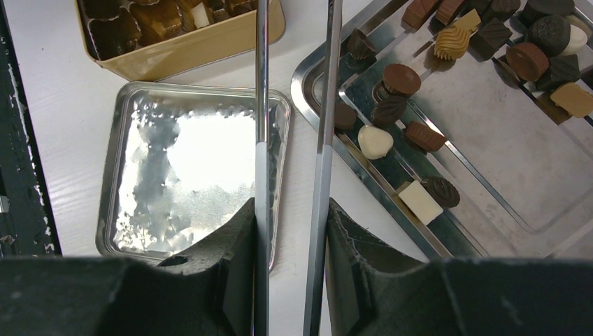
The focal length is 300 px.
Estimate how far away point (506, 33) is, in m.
0.27
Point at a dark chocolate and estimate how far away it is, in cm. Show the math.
Position in the image: (563, 73)
Edge pixels: (555, 57), (559, 86)
Size in pixels = √((559 - 555)² + (86 - 57)²) = 29 px
Physical size ≈ 2.6 cm
Distance from the camera = focal length × physical size / size in pixels = 300 × 2.6 / 29 = 26.9 cm
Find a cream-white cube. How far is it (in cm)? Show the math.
Position in the image: (417, 199)
Edge pixels: (407, 187), (434, 218)
Size in pixels = √((434 - 407)² + (218 - 187)²) = 41 px
Physical size ≈ 3.6 cm
Distance from the camera = focal length × physical size / size in pixels = 300 × 3.6 / 41 = 26.3 cm
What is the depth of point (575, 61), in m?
0.26
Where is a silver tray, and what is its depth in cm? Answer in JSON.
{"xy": [180, 173], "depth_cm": 30.8}
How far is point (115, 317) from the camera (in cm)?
3.5
